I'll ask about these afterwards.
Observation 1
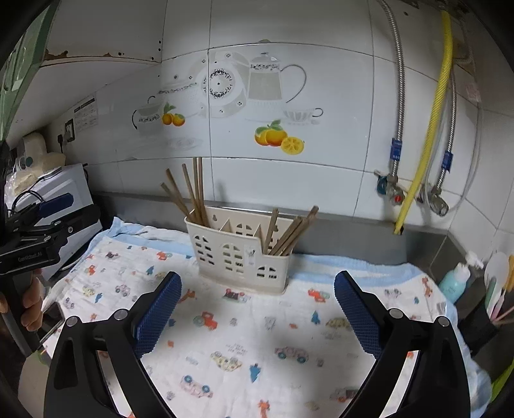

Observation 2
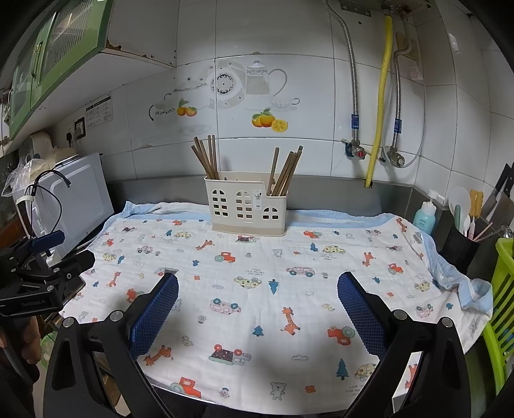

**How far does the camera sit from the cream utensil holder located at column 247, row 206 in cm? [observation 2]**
46.0 centimetres

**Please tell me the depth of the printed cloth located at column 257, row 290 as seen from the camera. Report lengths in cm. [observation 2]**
34.0 centimetres

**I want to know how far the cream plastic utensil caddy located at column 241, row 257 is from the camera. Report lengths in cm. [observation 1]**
33.8 centimetres

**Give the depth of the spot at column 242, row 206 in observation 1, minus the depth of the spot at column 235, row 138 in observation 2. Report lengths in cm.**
-7.6 centimetres

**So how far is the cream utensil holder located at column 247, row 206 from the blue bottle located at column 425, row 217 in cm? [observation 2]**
48.2 centimetres

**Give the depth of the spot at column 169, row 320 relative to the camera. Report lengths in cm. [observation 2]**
27.7 centimetres

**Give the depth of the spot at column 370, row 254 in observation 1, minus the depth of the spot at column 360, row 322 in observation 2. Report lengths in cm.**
34.8 centimetres

